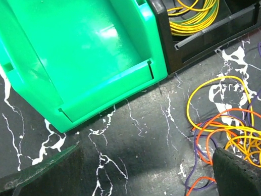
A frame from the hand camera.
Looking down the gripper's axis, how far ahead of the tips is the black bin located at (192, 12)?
6.8 inches more.
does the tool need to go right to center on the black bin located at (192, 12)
Yep
